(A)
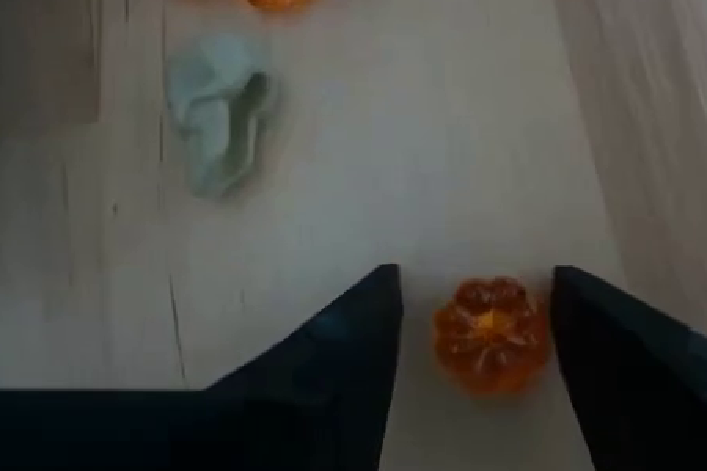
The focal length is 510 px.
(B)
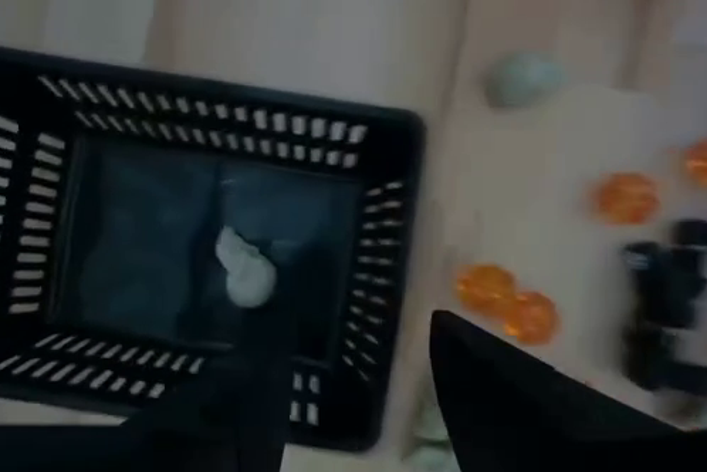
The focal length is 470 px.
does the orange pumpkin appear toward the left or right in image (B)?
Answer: Right
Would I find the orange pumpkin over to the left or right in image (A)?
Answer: Right
